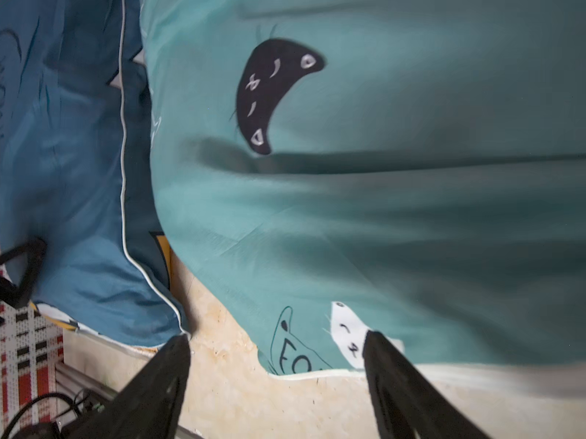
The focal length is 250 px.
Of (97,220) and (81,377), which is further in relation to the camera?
(81,377)

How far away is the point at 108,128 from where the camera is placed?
0.294 m

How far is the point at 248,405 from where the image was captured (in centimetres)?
28.9

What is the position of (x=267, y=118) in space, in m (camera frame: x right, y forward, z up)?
(-0.017, 0.154, 0.060)

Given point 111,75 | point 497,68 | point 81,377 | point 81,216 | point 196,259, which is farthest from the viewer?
point 81,377

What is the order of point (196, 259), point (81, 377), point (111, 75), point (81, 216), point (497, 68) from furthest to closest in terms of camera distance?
point (81, 377), point (111, 75), point (81, 216), point (196, 259), point (497, 68)

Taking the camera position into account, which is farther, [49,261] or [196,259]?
[49,261]

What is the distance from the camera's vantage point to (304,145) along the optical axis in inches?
5.53

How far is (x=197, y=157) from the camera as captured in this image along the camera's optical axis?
0.186m

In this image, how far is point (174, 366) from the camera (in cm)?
8.7

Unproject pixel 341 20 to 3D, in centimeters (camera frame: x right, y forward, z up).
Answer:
(2.5, 13.3, 9.8)

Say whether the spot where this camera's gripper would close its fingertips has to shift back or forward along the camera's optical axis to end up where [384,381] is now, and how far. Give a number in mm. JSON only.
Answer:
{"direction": "back", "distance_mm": 22}

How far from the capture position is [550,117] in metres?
0.114

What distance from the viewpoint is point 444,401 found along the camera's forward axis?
0.193 feet

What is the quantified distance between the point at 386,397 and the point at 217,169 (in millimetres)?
152

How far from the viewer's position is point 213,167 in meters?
0.174

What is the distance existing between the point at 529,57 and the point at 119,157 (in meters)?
0.370

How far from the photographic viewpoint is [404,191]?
12.4 cm

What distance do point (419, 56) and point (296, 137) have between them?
0.218 feet

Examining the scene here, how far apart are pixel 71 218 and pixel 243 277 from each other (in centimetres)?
25.1

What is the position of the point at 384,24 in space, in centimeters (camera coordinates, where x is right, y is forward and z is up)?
(4.3, 12.3, 8.8)

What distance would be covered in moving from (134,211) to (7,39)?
29.3cm

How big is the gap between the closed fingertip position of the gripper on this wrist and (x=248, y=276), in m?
0.081

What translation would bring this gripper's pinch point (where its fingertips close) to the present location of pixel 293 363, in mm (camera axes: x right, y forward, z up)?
(8, 102, -56)

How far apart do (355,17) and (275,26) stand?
2.10 inches

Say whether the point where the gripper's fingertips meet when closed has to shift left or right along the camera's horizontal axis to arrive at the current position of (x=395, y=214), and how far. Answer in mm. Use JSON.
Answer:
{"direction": "right", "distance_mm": 59}

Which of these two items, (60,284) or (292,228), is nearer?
(292,228)
